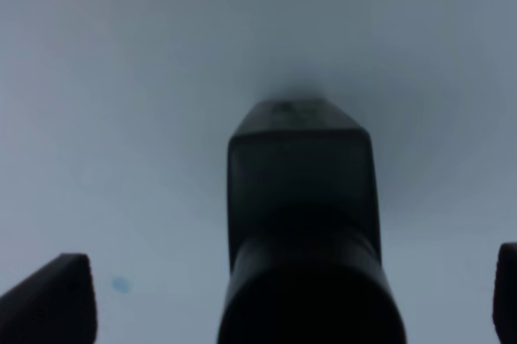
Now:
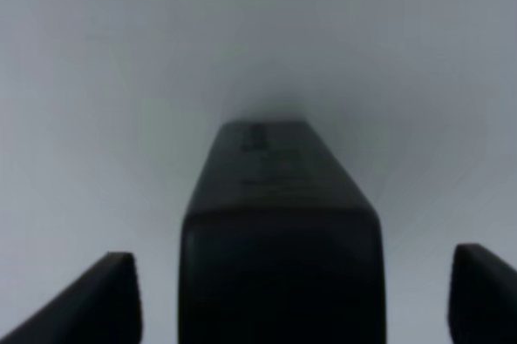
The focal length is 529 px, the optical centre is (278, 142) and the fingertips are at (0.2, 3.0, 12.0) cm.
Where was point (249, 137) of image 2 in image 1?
[278, 106]
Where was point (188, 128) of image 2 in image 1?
[225, 109]
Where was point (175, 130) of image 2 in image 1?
[214, 111]
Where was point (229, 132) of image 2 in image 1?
[261, 106]
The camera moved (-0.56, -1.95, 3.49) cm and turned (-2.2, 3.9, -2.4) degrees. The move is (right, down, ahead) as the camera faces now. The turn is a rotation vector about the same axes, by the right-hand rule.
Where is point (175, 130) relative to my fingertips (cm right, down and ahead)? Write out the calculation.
In image 1: (214, 111)
Lens distortion: small
Without the rotation = (214, 111) rotated by (2.2, -3.9, 2.4) degrees = (179, 87)
Disparity in y = 87 - 130 = -43 px
Pixels from centre = 87 - 142 = -55 px
Depth = (focal length × move down - pixels from centre × move ahead) / disparity = (529 × (-1.95) - (-55) × 3.49) / (-43) = (-1031.55 - (-191.95)) / (-43) = -839.6 / (-43) = 19.5 cm
Right of the camera = (x - centre x) × depth / focal length = (175 - 278) × 19.5 / 529 = -3.8 cm
Down from the camera = (y - centre y) × depth / focal length = (130 - 142) × 19.5 / 529 = -0.4 cm
From the fingertips = (right, down, depth) - fingertips = (-3.8, -0.4, 19.5) - (0.2, 3.0, 12.0) = (-4.0, -3.4, 7.5) cm
If I closed now, would that point be between the fingertips? no
